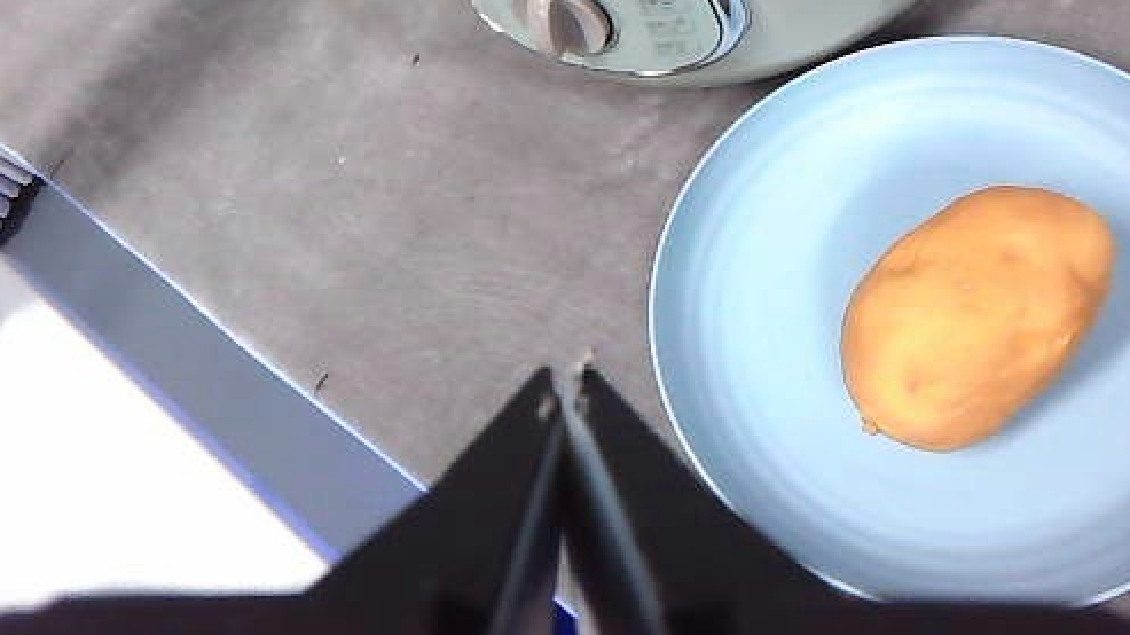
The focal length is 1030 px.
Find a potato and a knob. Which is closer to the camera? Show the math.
Potato: at (977, 306), depth: about 30.4 cm
Knob: at (565, 24), depth: about 36.9 cm
Comparison: 30.4 < 36.9
Answer: potato
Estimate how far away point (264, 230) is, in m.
0.484
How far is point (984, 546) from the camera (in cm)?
32.8
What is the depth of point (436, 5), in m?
0.504
